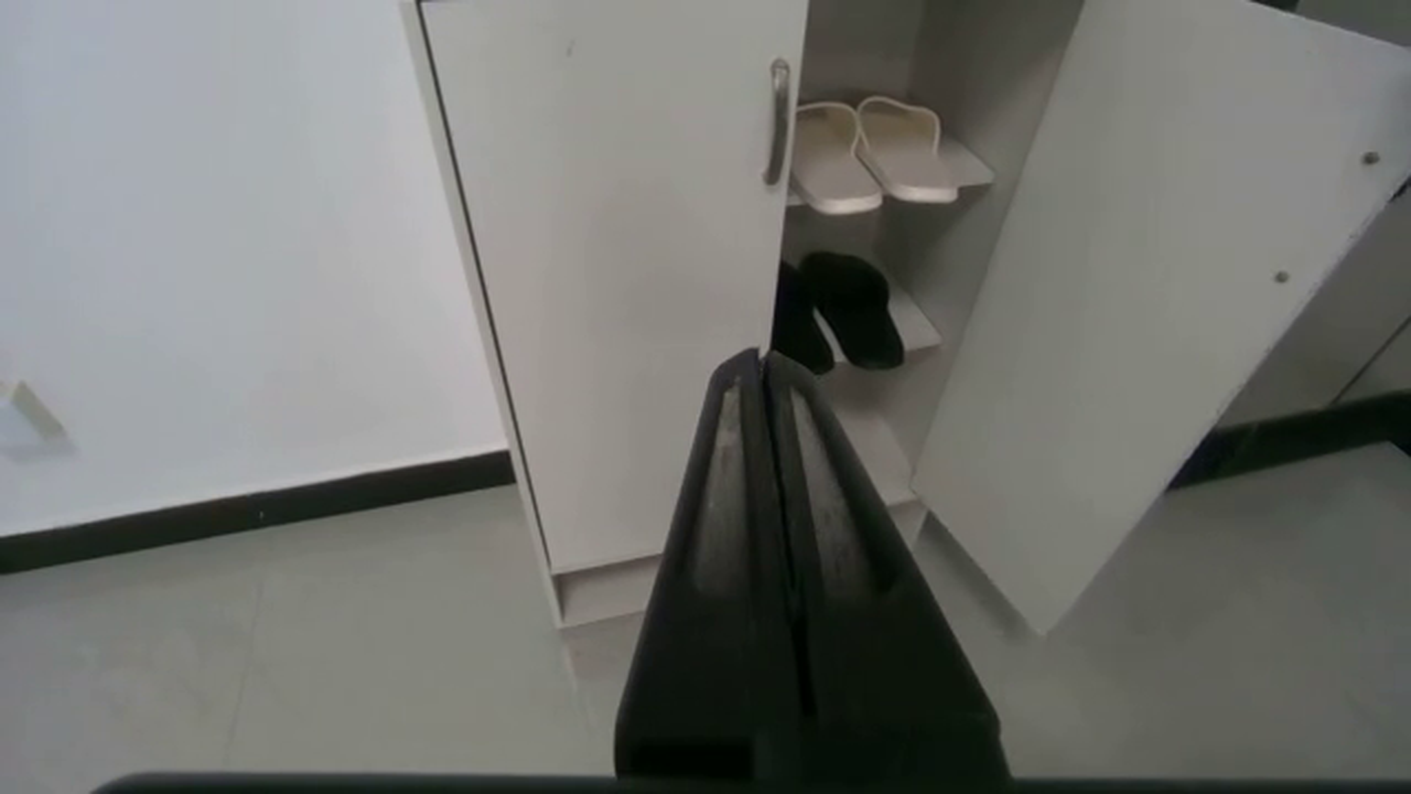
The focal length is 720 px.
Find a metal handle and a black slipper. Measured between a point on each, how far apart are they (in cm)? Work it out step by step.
Metal handle: at (781, 65), depth ≈ 54.2 cm
Black slipper: at (845, 283), depth ≈ 98.3 cm
Offset across the image ≈ 16.3 cm
Depth offset = 98.3 - 54.2 = 44.1 cm
Straight-line distance = sqrt(offset across the image^2 + depth offset^2) = sqrt(16.3^2 + 44.1^2) = 47.0 cm
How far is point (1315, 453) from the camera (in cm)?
134.6
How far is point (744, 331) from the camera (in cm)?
73.3
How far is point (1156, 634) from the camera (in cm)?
109.9
